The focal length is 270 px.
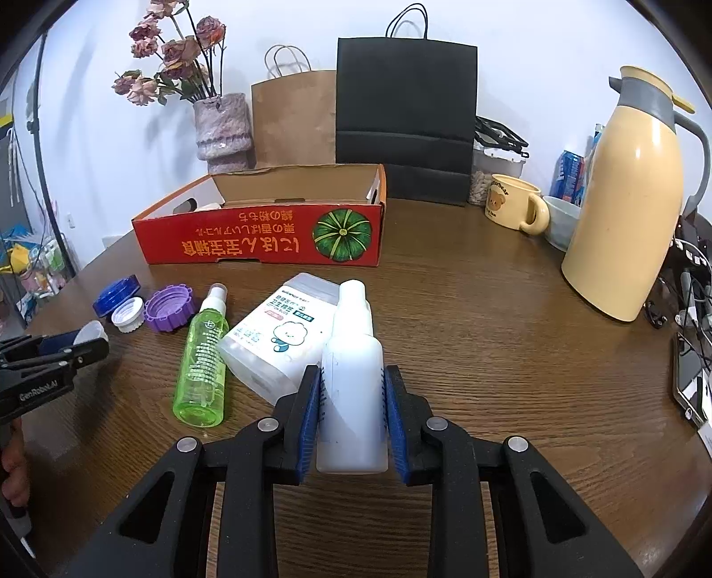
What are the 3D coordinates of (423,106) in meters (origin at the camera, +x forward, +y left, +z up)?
(0.376, -0.125, 0.338)

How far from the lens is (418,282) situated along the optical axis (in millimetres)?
267

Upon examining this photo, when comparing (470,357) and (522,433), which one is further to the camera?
(470,357)

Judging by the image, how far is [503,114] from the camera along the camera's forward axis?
0.421m

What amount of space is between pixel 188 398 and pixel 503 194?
480 millimetres

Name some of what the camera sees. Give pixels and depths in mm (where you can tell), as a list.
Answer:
- yellow mug [516, 205]: 369 mm
- cream thermos jug [623, 200]
- black bag [405, 120]: 399 mm
- white bottle [352, 383]: 104 mm
- vase [223, 129]: 446 mm

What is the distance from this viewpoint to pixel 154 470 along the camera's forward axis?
0.048m

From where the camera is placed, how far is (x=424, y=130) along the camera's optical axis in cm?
40.2

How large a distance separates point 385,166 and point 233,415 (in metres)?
0.464

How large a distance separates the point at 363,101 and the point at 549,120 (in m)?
0.427

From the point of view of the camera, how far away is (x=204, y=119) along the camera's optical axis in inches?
16.62

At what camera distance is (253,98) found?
1.512 ft

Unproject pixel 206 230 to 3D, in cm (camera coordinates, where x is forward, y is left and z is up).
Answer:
(26.7, 16.3, 8.0)

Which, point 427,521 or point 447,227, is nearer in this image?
point 427,521

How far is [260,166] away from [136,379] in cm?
54.2

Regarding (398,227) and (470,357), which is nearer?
(470,357)

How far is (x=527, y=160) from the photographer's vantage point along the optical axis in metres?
0.471

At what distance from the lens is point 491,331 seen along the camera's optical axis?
0.212 meters
